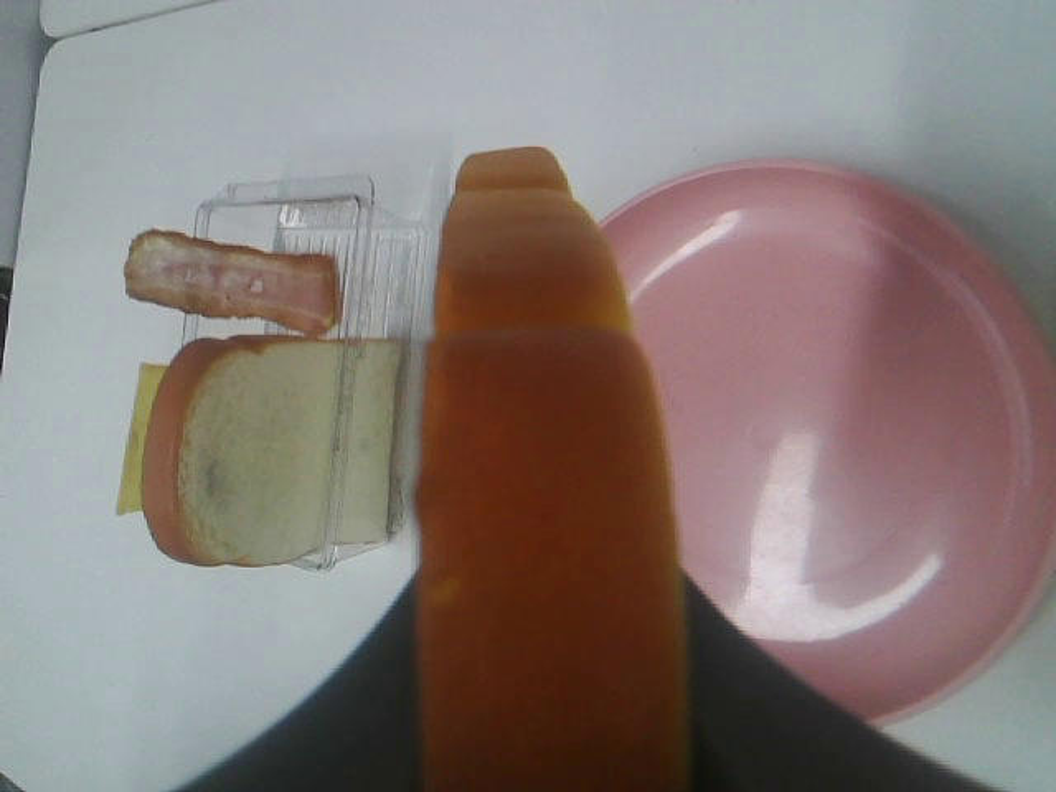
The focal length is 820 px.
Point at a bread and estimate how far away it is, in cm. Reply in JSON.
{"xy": [240, 433], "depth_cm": 34.1}
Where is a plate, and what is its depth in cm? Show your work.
Position in the image: (855, 380)
Endpoints: (797, 162), (925, 705)
Size in pixels = √((925 - 797)² + (705 - 162)²) = 558 px
Physical size ≈ 18.8 cm
Distance = focal length × physical size / size in pixels = 820 × 18.8 / 558 = 27.6 cm
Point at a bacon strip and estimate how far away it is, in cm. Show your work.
Position in the image: (177, 271)
Endpoints: (227, 316), (240, 246)
Size in pixels = √((240 - 227)² + (316 - 246)²) = 71 px
Physical size ≈ 4.1 cm
Distance = focal length × physical size / size in pixels = 820 × 4.1 / 71 = 47.4 cm
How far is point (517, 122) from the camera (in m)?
0.409
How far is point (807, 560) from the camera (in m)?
0.298
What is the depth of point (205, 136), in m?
0.547
